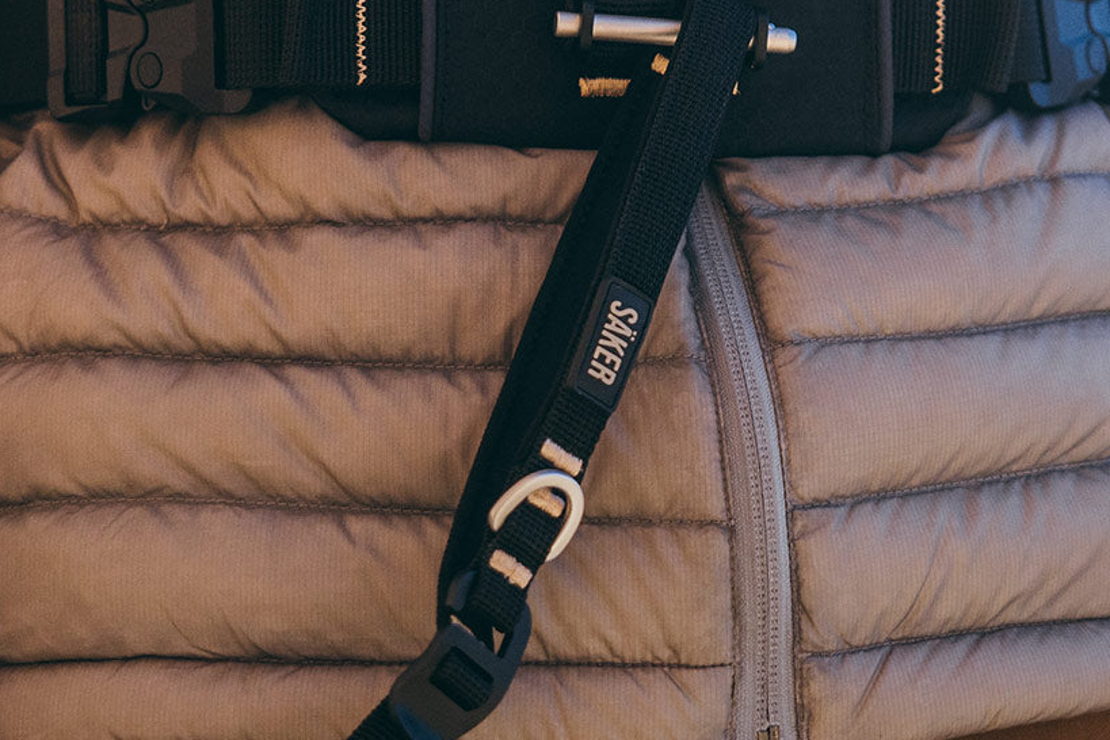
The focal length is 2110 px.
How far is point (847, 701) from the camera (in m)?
0.58
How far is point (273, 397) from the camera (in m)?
0.58
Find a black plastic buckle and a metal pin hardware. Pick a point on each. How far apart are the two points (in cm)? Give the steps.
Black plastic buckle: at (137, 27), depth ≈ 59.0 cm
Metal pin hardware: at (655, 31), depth ≈ 56.2 cm
Difference across the image ≈ 14.2 cm
Depth difference = 59.0 − 56.2 = 2.8 cm
Straight-line distance = √(difference across the image² + depth difference²) = √(14.2² + 2.8²) = 14.5 cm
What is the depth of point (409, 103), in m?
0.58
